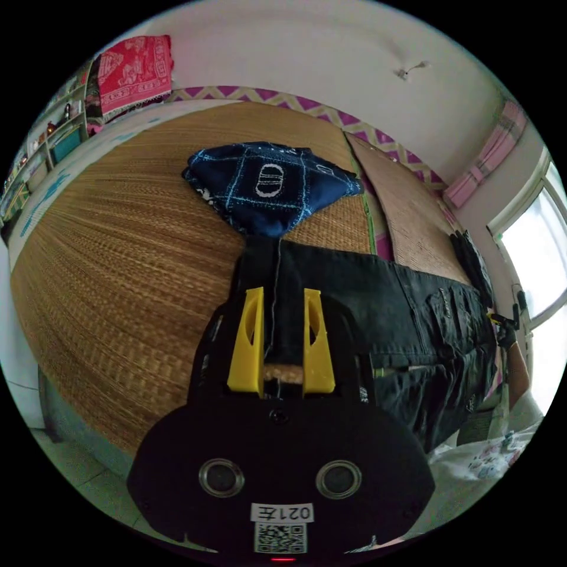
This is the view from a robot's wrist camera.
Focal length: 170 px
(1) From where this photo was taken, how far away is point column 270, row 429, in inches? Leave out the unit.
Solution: 1.7
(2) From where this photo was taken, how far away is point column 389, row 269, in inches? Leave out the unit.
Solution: 11.8
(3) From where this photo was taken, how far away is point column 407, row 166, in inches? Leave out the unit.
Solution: 52.5
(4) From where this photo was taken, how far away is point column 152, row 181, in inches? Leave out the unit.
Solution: 9.7
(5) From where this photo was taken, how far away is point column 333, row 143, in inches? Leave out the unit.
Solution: 26.0
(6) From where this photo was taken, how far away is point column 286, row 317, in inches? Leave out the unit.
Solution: 7.8
